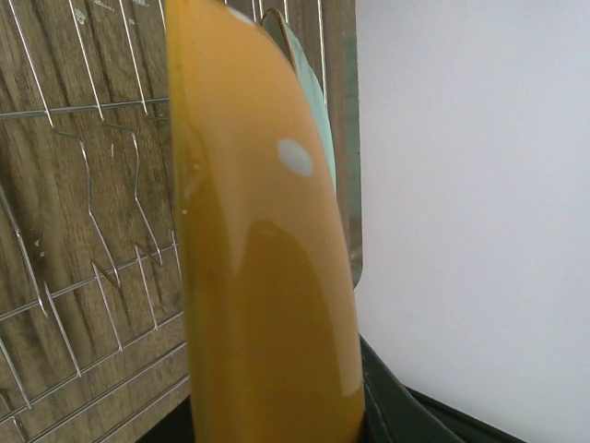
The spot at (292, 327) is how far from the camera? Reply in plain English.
It's roughly 2.2in from the lens.

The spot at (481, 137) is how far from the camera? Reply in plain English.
It's roughly 15.9in from the lens.

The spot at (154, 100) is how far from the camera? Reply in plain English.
It's roughly 11.1in from the lens.

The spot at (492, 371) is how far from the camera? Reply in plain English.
It's roughly 18.9in from the lens.

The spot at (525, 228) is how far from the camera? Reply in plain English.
It's roughly 15.9in from the lens.

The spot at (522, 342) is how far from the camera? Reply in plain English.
It's roughly 17.4in from the lens.

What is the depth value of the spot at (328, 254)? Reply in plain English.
Maybe 2.5in.

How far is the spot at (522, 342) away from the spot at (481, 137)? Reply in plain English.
About 10.2in apart.

